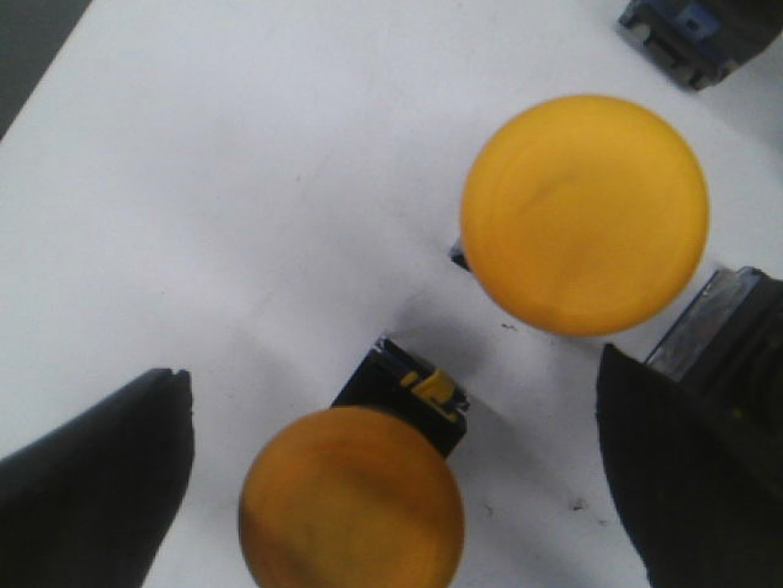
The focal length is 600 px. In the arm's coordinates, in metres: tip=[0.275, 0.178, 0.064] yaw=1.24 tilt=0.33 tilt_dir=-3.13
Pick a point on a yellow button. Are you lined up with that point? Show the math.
Yellow button: pixel (585, 207)
Where the gripper would land: (390, 441)
Offset right in the picture ≈ 0.030 m
Offset up in the picture ≈ 0.044 m
Picture right, in the arm's axes = (cos(yaw), sin(yaw)) = (cos(1.24), sin(1.24)) = (0.325, 0.946)
Picture up, in the arm's axes = (-sin(yaw), cos(yaw)) = (-0.946, 0.325)
Move = offset right * picture right + offset up * picture up = 0.030 * (0.325, 0.946) + 0.044 * (-0.946, 0.325) = (-0.032, 0.043) m
Target = tip + move = (0.275, 0.178) + (-0.032, 0.043) = (0.243, 0.221) m
Distance to move = sqrt((-0.032)^2 + 0.043^2) = 0.054 m
Lined up (within 0.02 m)? 0.054 >= 0.02, so no
